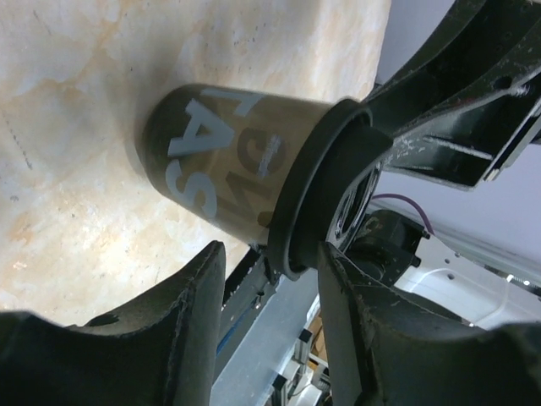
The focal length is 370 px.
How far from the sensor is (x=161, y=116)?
0.618 feet

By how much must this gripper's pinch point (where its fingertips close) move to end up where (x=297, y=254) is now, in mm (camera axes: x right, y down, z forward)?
(11, 2, 6)

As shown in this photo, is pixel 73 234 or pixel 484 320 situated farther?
pixel 484 320

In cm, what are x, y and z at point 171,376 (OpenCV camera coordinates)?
(-1.9, 3.2, 6.8)

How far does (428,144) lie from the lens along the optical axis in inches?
8.21

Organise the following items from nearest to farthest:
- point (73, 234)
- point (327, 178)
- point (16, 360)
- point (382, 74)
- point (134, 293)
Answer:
point (16, 360), point (327, 178), point (73, 234), point (134, 293), point (382, 74)

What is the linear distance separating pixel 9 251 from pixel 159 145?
8.1cm

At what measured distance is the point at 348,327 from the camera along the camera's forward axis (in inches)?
3.44

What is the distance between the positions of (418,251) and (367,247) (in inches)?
2.44

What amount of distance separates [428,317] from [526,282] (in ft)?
2.819

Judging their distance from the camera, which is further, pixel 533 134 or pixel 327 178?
pixel 533 134

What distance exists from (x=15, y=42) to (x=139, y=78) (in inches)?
2.28

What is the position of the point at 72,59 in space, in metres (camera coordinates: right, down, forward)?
(-0.078, -0.056, 0.142)

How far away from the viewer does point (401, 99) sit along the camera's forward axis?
221 mm

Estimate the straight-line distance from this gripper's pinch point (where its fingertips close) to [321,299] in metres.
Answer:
0.029

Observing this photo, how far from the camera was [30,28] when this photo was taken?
0.125m

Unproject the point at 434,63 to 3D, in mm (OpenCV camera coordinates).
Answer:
(100, -85, 222)

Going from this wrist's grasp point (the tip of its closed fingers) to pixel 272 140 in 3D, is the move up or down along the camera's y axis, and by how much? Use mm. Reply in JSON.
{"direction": "up", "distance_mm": 45}

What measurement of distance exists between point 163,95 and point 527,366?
194 mm

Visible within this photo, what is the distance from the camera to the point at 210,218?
181 millimetres

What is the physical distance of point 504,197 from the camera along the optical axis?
2.256 ft

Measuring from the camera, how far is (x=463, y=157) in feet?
0.737

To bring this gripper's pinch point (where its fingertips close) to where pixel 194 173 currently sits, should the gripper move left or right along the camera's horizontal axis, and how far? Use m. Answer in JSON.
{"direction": "left", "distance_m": 0.036}

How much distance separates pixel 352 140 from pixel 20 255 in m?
0.149

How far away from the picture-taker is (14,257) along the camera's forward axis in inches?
6.06

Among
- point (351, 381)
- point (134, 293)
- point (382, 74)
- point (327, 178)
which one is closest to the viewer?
point (351, 381)

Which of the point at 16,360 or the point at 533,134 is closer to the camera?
the point at 16,360
